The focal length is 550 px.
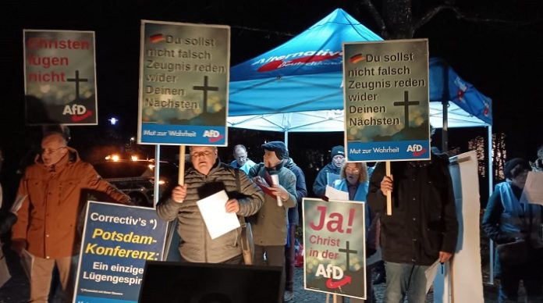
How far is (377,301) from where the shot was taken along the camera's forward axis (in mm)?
6363

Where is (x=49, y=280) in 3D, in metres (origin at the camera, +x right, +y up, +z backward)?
(-1.87, -1.09, -4.62)

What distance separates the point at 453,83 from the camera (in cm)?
580

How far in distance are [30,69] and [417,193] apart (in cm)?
331

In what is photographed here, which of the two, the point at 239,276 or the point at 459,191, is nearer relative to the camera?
the point at 239,276

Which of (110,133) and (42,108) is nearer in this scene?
(42,108)

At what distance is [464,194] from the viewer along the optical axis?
4.46 m

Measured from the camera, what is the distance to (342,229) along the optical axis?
5.00m

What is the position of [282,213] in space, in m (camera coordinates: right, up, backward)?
(0.11, -0.68, -5.99)

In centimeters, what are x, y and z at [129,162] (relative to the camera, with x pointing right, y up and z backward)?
(-404, -30, -1567)

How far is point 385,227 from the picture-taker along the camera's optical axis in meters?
4.51

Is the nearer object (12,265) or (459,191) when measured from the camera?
(459,191)

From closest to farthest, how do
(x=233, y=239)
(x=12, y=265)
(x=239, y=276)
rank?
(x=239, y=276), (x=233, y=239), (x=12, y=265)

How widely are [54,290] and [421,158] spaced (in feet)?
11.5

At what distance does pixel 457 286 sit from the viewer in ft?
14.5

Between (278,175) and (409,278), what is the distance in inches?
78.1

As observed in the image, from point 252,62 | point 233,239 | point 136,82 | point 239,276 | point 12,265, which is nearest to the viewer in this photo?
point 239,276

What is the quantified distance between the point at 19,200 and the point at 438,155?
3.46 metres

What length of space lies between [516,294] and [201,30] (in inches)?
164

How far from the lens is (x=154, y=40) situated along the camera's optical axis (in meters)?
4.22

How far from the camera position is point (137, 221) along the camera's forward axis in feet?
15.4

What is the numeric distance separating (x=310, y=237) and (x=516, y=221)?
2114mm

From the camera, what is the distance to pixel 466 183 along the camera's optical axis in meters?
4.43
